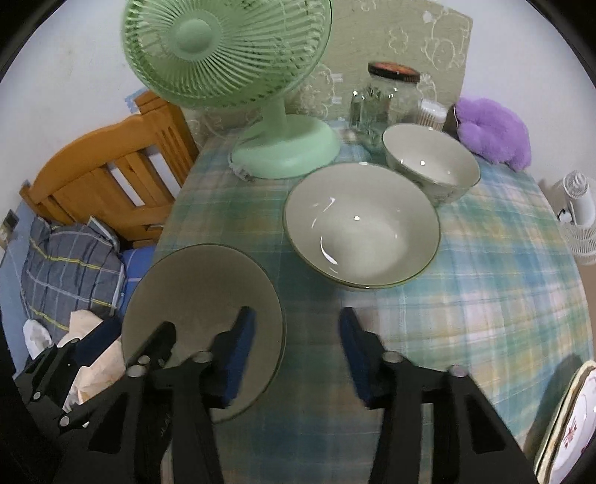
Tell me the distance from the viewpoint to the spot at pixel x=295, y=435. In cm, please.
14.6

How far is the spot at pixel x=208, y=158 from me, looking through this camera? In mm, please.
345

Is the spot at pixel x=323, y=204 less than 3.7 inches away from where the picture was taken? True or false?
false

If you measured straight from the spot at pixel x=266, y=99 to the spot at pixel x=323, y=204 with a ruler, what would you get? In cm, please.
12.9

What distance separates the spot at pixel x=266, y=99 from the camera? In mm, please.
198

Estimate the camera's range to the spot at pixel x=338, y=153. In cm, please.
31.8

